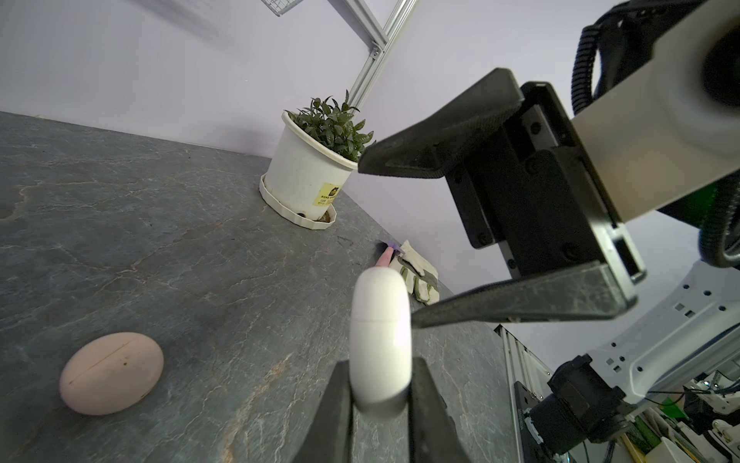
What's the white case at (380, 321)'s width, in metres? Approx. 0.020 metres.
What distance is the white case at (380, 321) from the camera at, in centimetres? Approx. 8.1 centimetres.
